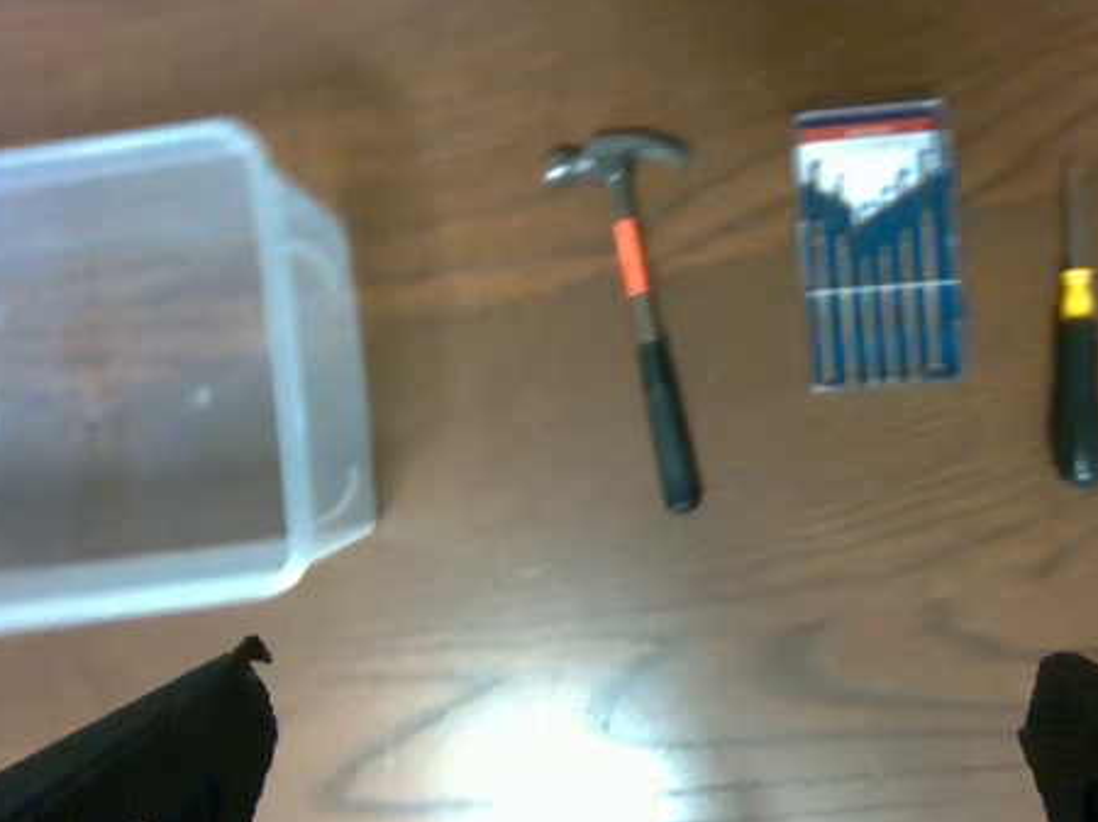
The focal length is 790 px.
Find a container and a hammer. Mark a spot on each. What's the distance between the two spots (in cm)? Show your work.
Container: at (120, 442), depth ≈ 40.5 cm
Hammer: at (603, 162), depth ≈ 38.0 cm
Offset across the image ≈ 28.4 cm
Depth offset = 40.5 - 38.0 = 2.5 cm
Total distance = √(offset across the image² + depth offset²) = √(28.4² + 2.5²) = 28.5 cm
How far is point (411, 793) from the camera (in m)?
0.392
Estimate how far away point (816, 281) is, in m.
0.373
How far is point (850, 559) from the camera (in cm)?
37.6
